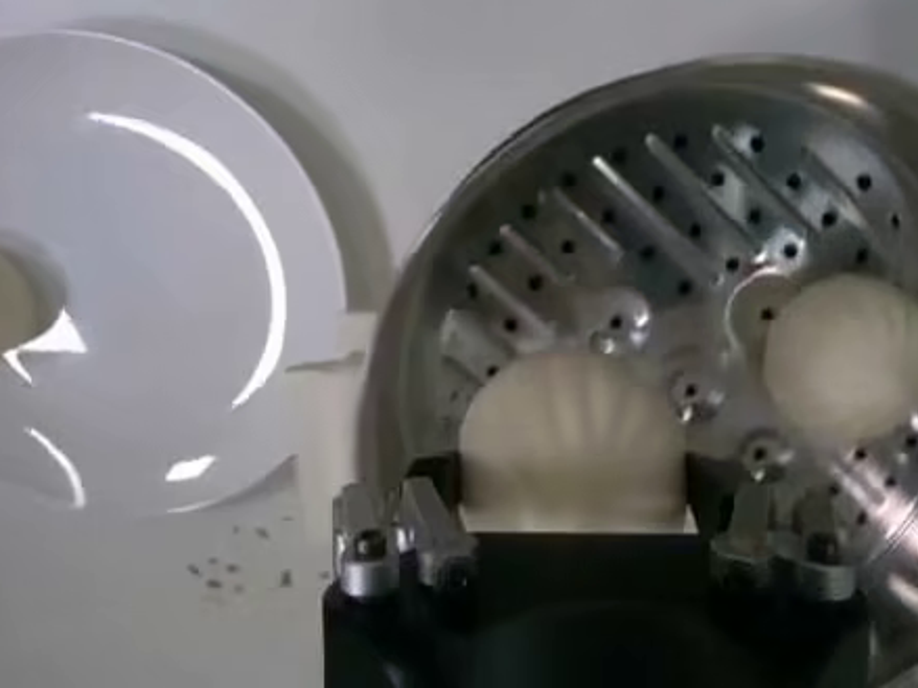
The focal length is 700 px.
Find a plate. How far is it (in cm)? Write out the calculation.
Location: (65, 149)
Endpoints: (104, 36), (104, 507)
Size in the image = 507 - 36 = 471 px
True size ≈ 32.2 cm
Distance from the camera = focal length * true size / size in the image = 700 * 32.2 / 471 = 47.9 cm
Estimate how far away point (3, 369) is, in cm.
47.3
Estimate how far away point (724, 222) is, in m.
0.322
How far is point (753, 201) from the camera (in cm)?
31.9
